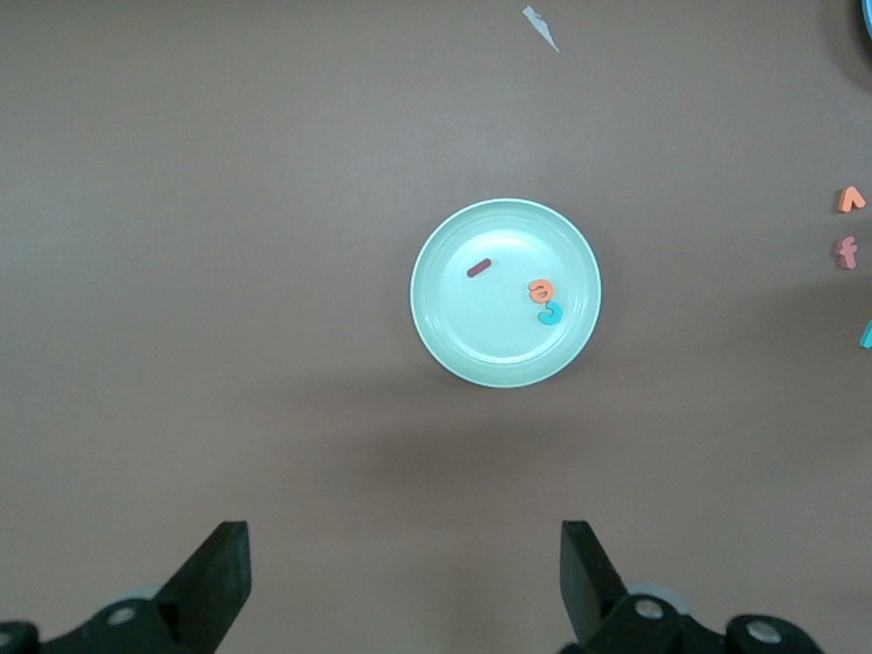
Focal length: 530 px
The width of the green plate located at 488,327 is 7.7 inches.
